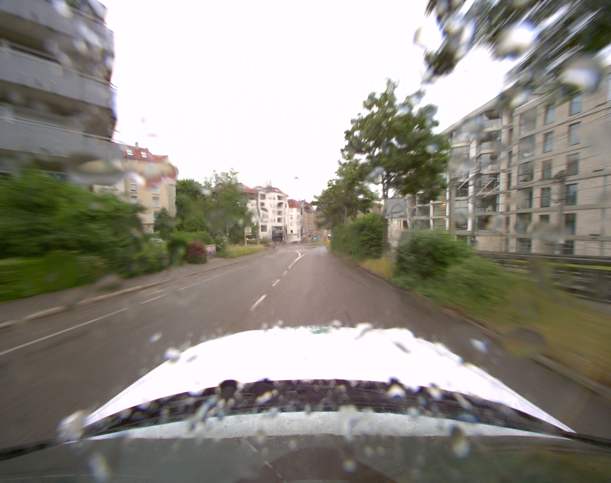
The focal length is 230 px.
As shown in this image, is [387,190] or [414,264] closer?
[414,264]

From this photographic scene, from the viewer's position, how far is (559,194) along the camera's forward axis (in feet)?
68.2

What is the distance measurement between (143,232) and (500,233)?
3997cm

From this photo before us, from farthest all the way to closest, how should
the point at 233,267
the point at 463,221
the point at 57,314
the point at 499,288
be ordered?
the point at 463,221 → the point at 233,267 → the point at 57,314 → the point at 499,288

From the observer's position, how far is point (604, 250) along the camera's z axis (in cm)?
2040

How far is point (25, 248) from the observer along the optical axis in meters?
7.38

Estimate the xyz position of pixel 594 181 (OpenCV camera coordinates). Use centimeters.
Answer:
(2593, -526, 2083)

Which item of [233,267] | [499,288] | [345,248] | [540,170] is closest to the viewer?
[499,288]

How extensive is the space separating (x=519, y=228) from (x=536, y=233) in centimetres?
244

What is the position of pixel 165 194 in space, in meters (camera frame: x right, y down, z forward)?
(-36.41, -11.39, 57.54)

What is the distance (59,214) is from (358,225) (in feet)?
45.1

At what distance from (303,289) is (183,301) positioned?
3.56m

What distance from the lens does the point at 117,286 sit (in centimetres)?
862

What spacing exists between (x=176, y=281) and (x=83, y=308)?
13.6 feet

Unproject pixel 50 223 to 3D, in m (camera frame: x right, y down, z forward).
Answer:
(-7.92, -0.51, 6.98)

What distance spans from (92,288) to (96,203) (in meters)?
3.67

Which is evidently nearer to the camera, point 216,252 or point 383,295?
point 383,295

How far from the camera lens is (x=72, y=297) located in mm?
6815

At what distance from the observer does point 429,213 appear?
50.1 meters

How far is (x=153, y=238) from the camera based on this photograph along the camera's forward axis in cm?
1182

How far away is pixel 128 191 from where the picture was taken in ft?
172

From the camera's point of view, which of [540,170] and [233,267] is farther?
[540,170]

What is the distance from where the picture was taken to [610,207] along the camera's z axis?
65.4ft
